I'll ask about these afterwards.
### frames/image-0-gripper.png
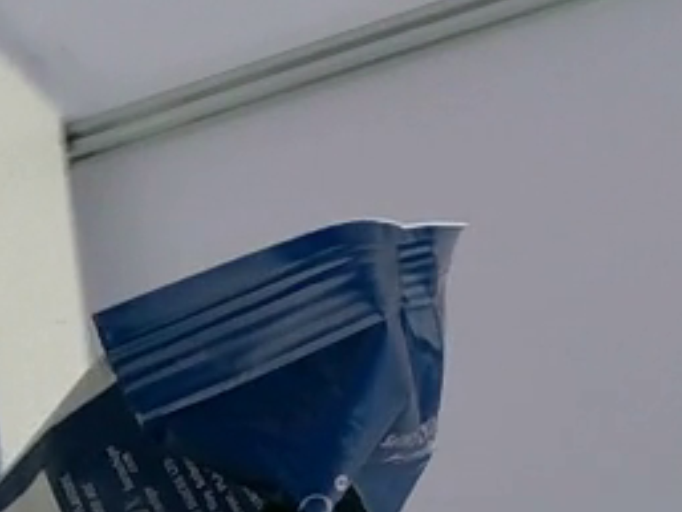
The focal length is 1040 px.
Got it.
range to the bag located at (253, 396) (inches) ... 5.3
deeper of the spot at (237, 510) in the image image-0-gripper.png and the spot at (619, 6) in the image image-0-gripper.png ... spot at (619, 6) in the image image-0-gripper.png
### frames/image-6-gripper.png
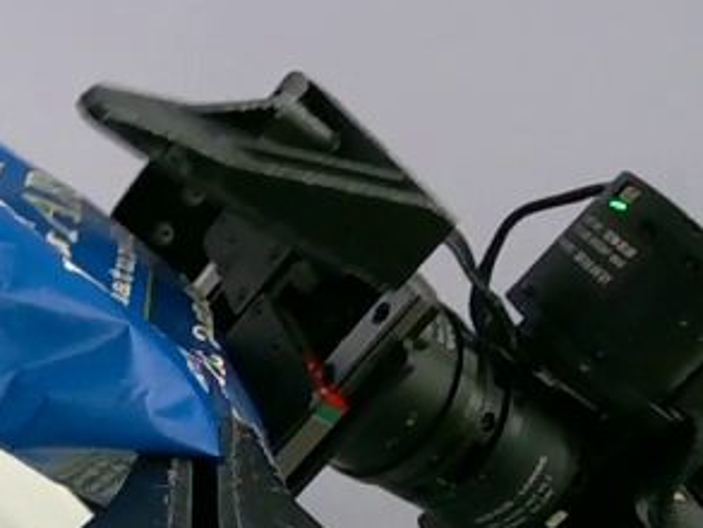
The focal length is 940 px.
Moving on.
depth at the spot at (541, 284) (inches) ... 11.3
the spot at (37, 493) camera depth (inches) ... 22.8
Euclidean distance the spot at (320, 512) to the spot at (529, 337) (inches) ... 18.3
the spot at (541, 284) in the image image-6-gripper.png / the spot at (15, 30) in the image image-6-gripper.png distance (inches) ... 22.1
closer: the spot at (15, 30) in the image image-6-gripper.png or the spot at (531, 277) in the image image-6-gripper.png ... spot at (531, 277) in the image image-6-gripper.png
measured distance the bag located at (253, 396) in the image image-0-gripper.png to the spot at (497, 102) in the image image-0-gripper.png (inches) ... 31.8
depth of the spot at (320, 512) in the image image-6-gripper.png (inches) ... 28.2
